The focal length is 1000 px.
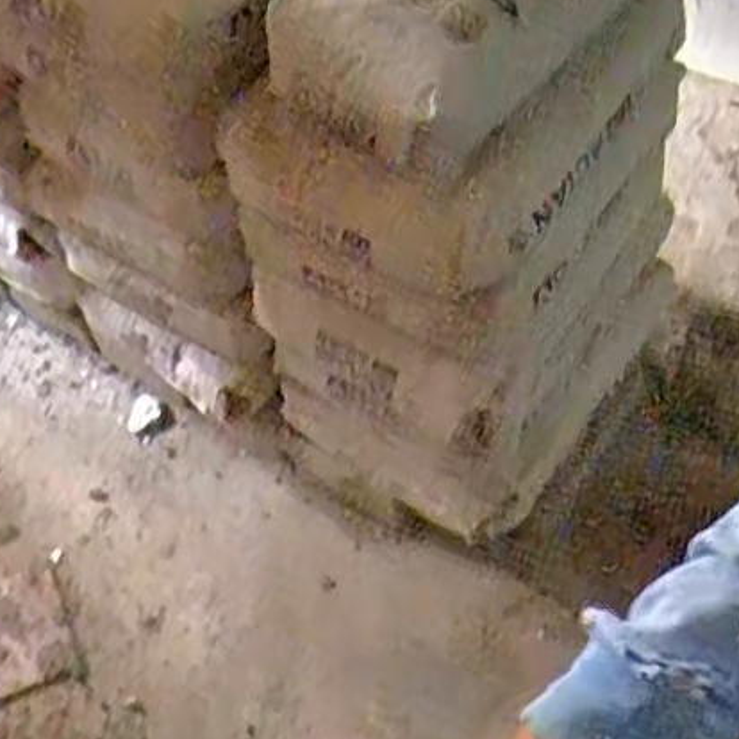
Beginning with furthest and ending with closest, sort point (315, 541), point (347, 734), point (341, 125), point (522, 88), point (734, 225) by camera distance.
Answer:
point (734, 225) > point (315, 541) > point (347, 734) > point (522, 88) > point (341, 125)

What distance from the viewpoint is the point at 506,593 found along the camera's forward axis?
143.2cm

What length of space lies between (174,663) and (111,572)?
18.5cm

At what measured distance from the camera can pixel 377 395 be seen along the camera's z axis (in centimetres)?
131.7

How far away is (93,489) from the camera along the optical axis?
5.440 feet

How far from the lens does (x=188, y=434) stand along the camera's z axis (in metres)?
1.68

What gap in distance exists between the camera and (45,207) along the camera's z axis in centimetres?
152.5

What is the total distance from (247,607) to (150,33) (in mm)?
810

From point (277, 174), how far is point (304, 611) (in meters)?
0.66

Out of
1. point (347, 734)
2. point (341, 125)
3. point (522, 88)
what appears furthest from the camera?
point (347, 734)

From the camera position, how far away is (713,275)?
1639 mm

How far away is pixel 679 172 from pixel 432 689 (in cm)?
104.7

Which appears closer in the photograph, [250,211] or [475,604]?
[250,211]

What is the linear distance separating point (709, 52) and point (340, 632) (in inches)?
48.08

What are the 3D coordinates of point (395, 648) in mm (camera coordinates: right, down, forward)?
(38, 392, 1437)

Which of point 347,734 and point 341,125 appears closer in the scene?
point 341,125

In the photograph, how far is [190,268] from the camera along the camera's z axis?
1.40 m

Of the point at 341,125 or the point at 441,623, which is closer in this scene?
the point at 341,125

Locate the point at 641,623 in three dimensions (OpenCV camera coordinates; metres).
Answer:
(0.113, 0.105, 0.414)

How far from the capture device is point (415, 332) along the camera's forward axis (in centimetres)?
126.3

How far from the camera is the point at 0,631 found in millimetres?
1517

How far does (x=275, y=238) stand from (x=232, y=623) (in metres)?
0.59

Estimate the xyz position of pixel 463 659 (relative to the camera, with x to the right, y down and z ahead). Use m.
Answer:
(0.132, 0.403, 1.417)
